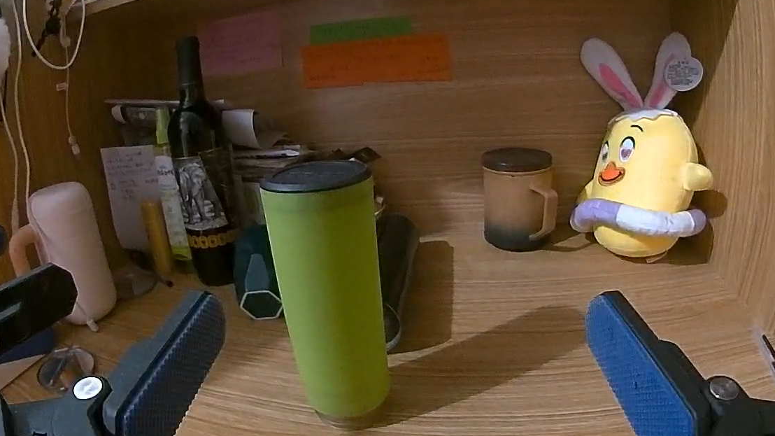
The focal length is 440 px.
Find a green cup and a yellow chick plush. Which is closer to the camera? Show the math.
Green cup: at (320, 217), depth ≈ 22.6 cm
Yellow chick plush: at (634, 201), depth ≈ 42.5 cm
Depths: 22.6 < 42.5
Answer: green cup
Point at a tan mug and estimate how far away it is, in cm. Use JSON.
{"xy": [522, 201], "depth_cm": 50.7}
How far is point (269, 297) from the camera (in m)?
0.405
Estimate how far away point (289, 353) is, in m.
0.364
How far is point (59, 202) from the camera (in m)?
0.357
